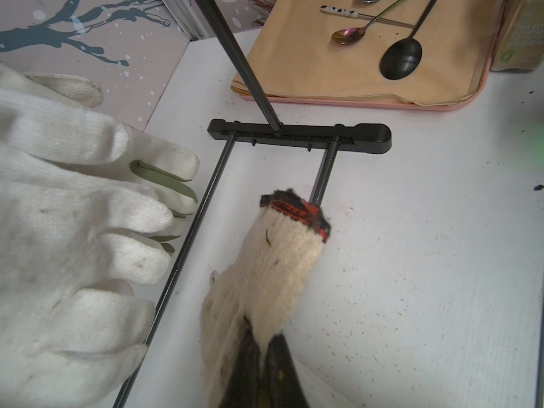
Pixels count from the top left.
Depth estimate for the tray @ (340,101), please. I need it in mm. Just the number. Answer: 349
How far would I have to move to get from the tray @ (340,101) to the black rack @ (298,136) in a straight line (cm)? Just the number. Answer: 7.8
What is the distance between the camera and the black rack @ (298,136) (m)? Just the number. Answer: 0.351
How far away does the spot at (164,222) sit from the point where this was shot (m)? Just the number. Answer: 0.171
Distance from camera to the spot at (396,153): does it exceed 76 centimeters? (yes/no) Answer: no
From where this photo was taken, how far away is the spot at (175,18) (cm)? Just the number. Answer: 62.7
